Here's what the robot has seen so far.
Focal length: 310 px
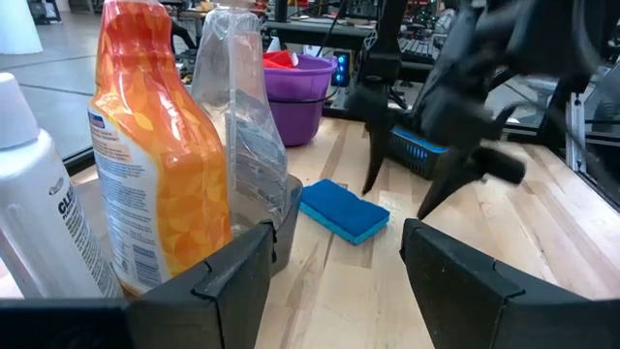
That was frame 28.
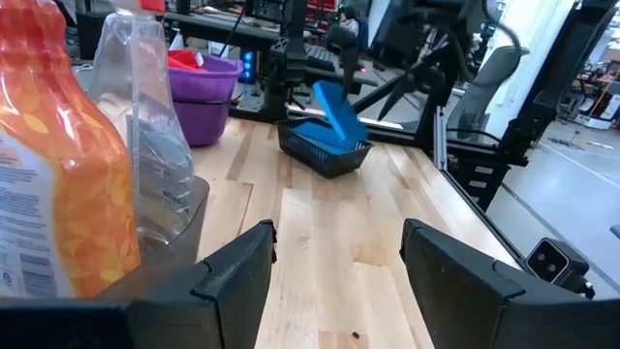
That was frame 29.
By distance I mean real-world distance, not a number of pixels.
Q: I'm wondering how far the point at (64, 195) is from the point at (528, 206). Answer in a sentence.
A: The direct distance between the point at (528, 206) and the point at (64, 195) works out to 317.5 cm.
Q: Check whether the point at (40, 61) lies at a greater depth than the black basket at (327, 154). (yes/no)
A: No
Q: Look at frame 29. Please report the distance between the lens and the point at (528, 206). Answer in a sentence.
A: The camera is separated from the point at (528, 206) by 264.8 cm.
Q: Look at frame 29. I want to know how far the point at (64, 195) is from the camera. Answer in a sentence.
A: In camera coordinates, the point at (64, 195) has a depth of 18.9 cm.
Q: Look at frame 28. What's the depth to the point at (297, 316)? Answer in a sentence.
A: The distance from the camera to the point at (297, 316) is 25.2 cm.
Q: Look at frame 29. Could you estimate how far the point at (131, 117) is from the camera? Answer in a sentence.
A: From where the picture was taken, the point at (131, 117) is about 23.7 cm away.
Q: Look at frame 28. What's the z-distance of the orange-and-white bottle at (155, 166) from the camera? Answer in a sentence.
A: The distance from the camera to the orange-and-white bottle at (155, 166) is 18.8 cm.
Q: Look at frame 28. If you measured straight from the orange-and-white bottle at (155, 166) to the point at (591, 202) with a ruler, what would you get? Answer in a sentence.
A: Measured in 3D, the distance from the orange-and-white bottle at (155, 166) to the point at (591, 202) is 55.6 cm.
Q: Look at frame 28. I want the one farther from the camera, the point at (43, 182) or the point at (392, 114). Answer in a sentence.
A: As for the point at (43, 182) and the point at (392, 114), the farther away is the point at (392, 114).
